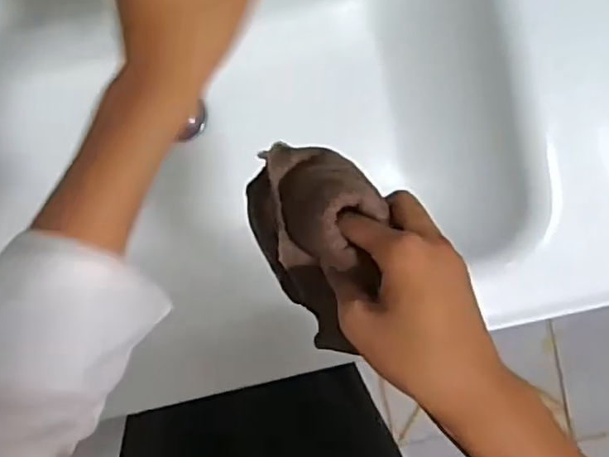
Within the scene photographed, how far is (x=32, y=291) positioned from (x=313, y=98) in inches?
19.44

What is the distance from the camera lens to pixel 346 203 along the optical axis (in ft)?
1.20

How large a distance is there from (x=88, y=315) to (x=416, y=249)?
173 mm

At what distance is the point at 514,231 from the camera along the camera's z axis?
0.65 m

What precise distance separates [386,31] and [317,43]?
0.07 meters

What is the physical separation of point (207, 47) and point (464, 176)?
0.43m

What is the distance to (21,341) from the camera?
0.27 metres

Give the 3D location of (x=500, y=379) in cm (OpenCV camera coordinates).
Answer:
(9.3, 7.5, 34.1)

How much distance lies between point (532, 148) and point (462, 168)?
72 millimetres

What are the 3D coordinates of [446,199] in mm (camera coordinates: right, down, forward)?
(140, -34, 691)

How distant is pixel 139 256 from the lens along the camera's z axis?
707 millimetres

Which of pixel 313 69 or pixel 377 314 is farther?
pixel 313 69

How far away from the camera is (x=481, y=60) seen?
0.62m

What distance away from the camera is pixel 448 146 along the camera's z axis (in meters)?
0.67

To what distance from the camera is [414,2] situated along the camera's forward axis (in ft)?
2.08

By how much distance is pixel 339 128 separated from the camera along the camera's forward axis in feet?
2.36

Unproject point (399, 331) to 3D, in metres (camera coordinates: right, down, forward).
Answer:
(0.044, 0.052, 0.337)

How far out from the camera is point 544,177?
0.63 meters

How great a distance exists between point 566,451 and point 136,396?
0.35m
